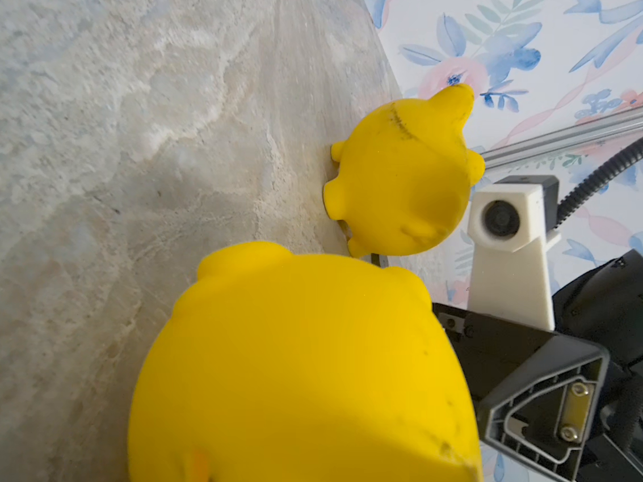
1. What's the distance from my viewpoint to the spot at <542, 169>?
About 0.840 m
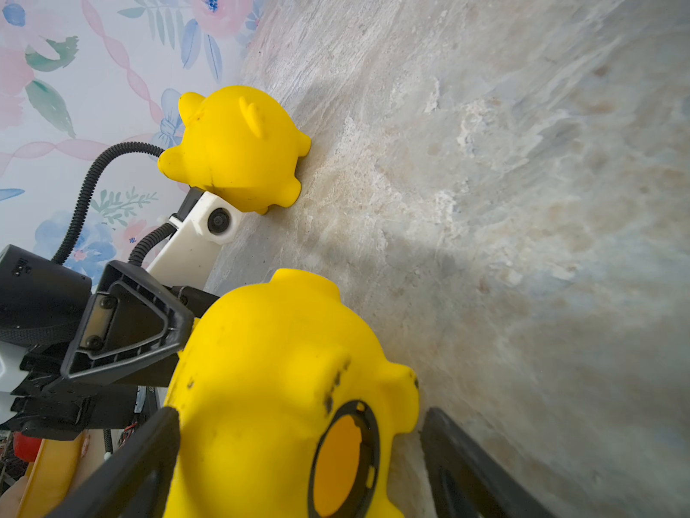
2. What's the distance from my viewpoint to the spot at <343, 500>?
About 0.099 m
